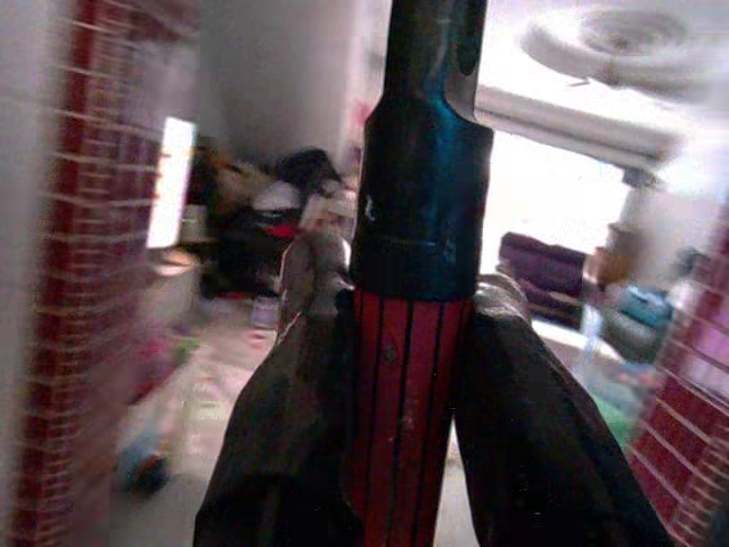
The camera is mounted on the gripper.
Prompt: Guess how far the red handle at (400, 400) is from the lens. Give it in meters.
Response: 0.079 meters

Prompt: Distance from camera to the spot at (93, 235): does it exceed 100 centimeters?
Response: no

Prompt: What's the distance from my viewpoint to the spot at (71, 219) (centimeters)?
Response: 53.0 centimeters

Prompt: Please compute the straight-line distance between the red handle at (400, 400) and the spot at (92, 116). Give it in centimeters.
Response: 58.6 centimeters

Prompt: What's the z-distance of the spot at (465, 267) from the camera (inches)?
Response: 2.9 inches

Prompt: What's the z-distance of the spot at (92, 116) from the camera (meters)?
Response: 0.528 meters

